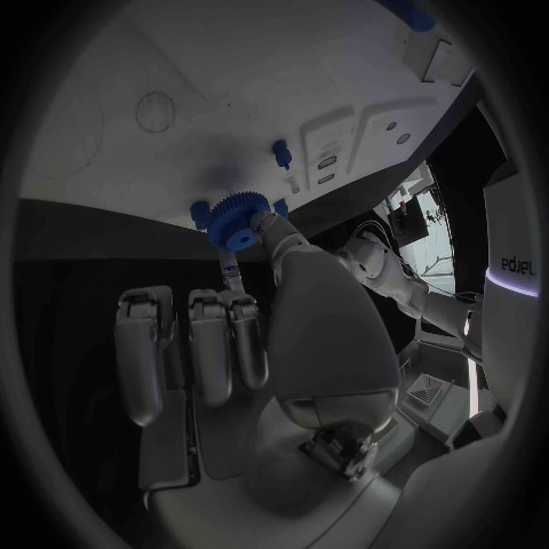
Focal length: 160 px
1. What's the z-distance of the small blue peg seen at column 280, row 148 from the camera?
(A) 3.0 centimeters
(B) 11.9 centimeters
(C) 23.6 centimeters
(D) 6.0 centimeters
B
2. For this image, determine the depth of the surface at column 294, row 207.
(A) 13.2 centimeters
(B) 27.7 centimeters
B
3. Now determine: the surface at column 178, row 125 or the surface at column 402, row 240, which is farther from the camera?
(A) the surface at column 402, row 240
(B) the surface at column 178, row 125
A
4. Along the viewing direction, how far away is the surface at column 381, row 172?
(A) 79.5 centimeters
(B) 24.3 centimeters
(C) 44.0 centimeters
B
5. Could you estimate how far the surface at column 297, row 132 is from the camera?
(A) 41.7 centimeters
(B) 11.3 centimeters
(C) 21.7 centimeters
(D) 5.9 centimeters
B
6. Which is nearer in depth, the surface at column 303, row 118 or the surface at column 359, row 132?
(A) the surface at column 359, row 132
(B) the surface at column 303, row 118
B
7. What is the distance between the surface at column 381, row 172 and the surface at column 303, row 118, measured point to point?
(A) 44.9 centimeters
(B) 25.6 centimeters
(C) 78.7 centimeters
B
